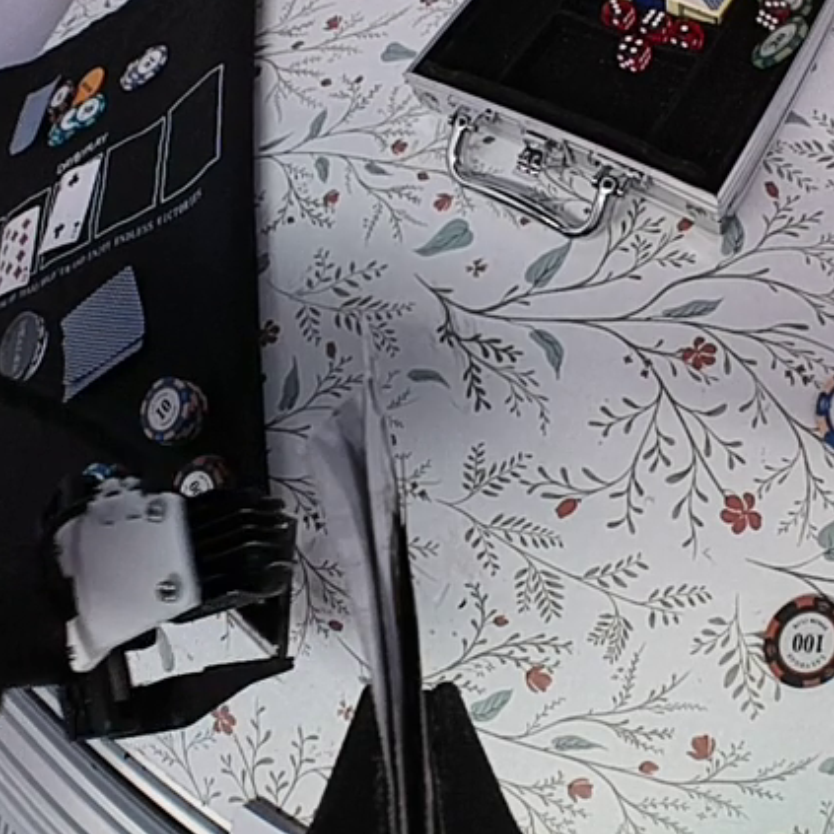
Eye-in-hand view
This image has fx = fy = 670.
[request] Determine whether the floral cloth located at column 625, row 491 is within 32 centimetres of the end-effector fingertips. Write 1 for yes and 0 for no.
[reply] 1
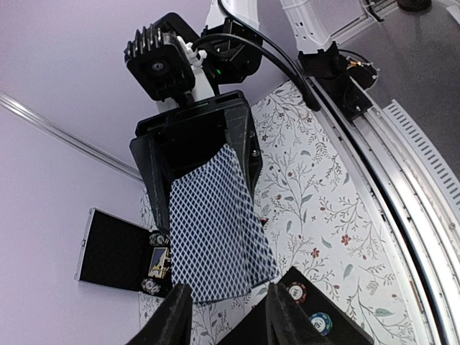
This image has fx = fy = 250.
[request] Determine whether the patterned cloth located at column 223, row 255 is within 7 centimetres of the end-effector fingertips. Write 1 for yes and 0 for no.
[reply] 1
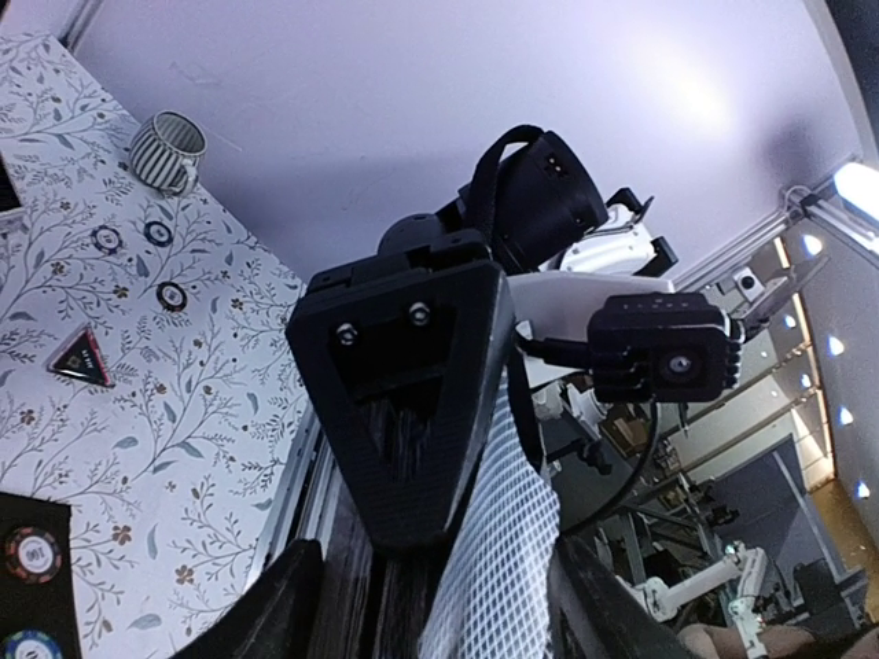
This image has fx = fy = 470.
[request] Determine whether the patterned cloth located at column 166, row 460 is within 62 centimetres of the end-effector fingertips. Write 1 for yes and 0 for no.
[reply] 1
